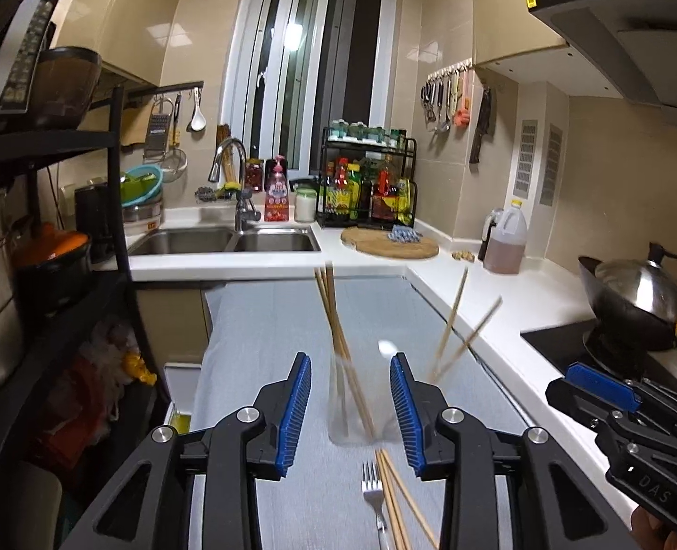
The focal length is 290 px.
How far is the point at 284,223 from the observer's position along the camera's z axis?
1.210 meters

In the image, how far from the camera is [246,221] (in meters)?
1.139

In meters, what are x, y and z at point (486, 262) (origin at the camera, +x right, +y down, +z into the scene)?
(0.485, -0.043, 0.865)

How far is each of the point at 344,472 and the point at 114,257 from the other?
0.860 m

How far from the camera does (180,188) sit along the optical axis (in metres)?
1.123

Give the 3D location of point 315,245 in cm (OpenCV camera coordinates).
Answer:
(-7.7, -10.2, 98.3)

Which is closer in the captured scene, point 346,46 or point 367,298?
point 367,298

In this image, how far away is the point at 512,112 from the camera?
0.798 meters

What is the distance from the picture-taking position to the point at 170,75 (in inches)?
35.41

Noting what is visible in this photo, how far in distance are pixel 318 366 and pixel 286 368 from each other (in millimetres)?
55

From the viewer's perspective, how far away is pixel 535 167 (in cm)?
77.9

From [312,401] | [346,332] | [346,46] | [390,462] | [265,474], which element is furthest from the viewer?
[346,46]

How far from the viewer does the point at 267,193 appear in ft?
3.832

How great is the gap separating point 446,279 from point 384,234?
37.6 centimetres

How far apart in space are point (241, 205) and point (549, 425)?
3.781 feet

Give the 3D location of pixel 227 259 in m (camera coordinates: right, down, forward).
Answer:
(-0.313, -0.046, 0.778)

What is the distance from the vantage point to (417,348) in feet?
1.769

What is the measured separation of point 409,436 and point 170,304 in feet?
2.726

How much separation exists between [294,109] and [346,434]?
1328 millimetres

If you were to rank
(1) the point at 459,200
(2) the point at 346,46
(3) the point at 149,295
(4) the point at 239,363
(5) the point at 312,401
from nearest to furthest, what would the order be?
(5) the point at 312,401
(4) the point at 239,363
(3) the point at 149,295
(1) the point at 459,200
(2) the point at 346,46

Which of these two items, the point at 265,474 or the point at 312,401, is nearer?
the point at 265,474

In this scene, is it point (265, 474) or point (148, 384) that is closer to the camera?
point (265, 474)

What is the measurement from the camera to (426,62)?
101.1 cm
